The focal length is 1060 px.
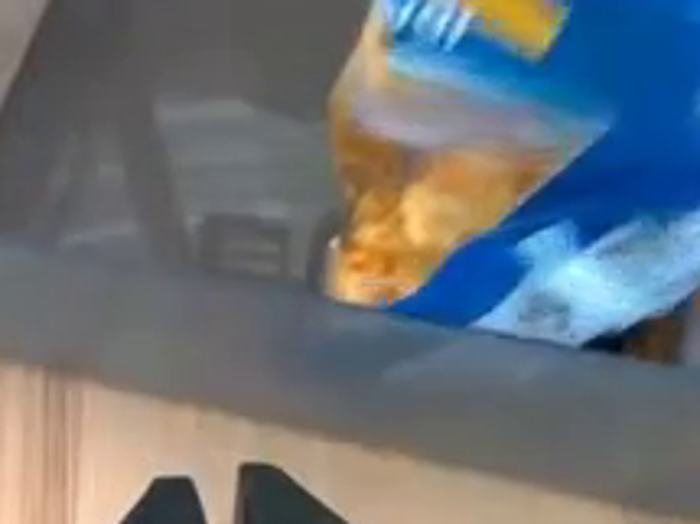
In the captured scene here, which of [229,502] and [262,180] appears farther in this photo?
[262,180]

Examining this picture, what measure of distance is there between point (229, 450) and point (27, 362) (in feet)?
0.140

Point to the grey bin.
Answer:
(135,255)

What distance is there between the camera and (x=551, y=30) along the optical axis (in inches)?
5.39

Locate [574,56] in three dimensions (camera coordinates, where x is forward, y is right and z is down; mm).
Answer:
(138, 25, -24)

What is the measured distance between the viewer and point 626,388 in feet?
0.477

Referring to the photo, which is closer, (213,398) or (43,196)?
(213,398)

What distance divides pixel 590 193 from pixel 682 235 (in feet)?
0.041

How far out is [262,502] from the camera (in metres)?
0.095

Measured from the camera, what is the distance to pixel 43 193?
0.732 feet

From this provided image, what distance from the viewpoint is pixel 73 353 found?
0.602 feet

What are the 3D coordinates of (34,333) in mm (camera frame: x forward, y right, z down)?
(179, -55, 12)

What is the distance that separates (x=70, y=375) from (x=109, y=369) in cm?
1.2

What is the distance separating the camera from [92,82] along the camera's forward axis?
0.239 m

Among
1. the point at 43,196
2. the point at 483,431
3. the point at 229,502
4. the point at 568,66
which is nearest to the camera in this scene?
the point at 229,502

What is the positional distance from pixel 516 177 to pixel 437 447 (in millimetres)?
54

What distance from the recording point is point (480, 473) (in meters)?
0.192

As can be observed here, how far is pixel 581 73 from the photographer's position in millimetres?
139
